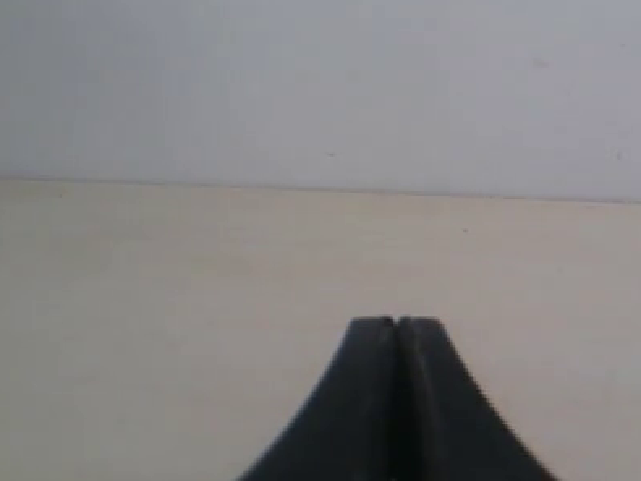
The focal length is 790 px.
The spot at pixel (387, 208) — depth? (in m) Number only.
0.682
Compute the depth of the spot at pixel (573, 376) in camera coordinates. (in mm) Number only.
480
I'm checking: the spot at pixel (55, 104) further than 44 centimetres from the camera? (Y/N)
Y
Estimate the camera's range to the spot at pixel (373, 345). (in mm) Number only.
106
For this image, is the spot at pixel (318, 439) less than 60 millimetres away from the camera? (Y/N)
N
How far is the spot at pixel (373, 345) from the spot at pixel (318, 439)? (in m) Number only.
0.023
